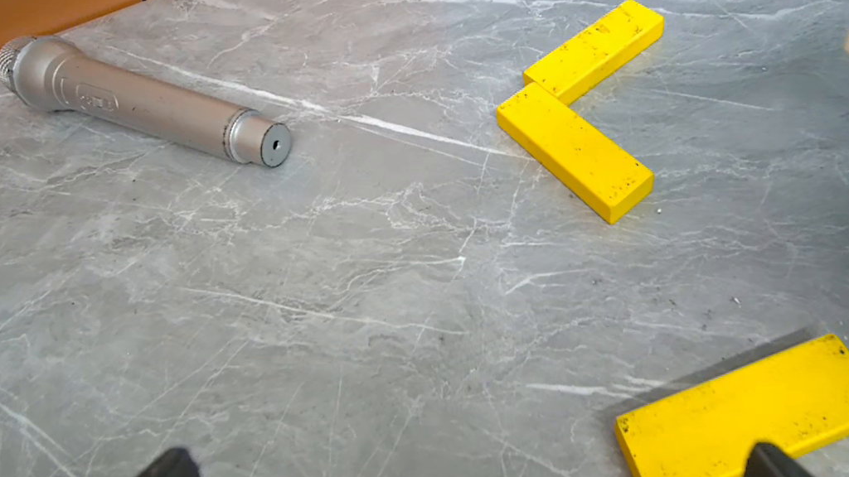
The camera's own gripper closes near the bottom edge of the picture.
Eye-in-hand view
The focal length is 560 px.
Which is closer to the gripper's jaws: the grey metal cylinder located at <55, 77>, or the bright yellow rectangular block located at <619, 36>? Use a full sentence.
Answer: Comparing the grey metal cylinder with the bright yellow rectangular block located at <619, 36>, the fingertips are nearer to the bright yellow rectangular block.
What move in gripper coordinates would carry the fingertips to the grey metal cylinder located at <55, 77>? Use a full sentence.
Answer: The hand-frame displacement from the fingertips to the grey metal cylinder located at <55, 77> is 27.5 cm left, 3.4 cm down and 28.8 cm forward.
